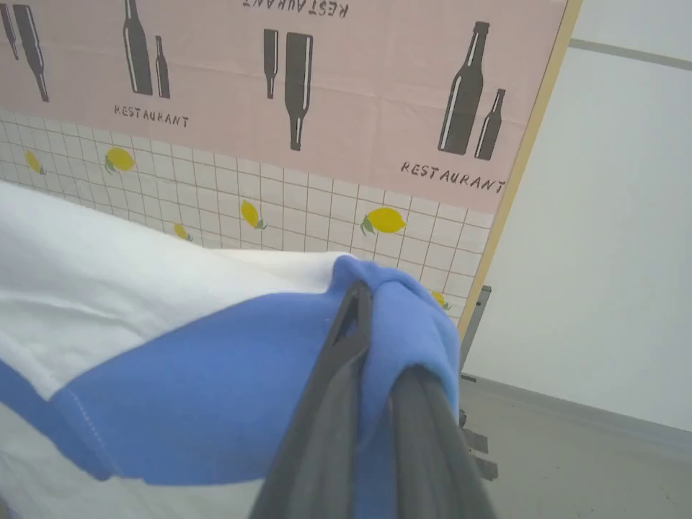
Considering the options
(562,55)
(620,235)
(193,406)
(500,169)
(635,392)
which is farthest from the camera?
(635,392)

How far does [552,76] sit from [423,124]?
0.633ft

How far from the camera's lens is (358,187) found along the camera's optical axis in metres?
0.66

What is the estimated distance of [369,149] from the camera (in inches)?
24.40

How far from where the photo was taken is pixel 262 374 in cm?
13.2

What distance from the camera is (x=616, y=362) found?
83.2 cm

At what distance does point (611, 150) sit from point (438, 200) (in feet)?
1.21

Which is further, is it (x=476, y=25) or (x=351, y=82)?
(x=351, y=82)

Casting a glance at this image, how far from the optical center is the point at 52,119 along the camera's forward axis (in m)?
0.80

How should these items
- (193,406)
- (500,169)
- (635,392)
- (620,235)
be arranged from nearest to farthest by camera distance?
(193,406) → (500,169) → (620,235) → (635,392)

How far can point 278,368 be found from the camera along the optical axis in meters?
0.13

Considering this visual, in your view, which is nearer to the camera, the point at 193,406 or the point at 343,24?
the point at 193,406

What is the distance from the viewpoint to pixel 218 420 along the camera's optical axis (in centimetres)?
13.4

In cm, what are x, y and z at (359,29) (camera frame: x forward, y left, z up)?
(54.2, -2.2, 35.4)

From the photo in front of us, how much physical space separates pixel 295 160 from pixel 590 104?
0.56 m

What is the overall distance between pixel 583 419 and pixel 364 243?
2.619ft

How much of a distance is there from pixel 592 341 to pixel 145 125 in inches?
43.65

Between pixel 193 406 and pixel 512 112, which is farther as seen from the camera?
pixel 512 112

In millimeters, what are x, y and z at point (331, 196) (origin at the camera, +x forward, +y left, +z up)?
(681, 26, 120)

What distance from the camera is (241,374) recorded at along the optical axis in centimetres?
13.4

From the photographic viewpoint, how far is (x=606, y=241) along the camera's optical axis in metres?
0.73

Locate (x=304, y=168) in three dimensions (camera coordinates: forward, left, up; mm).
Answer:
(671, 75, 170)

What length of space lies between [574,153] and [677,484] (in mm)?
880
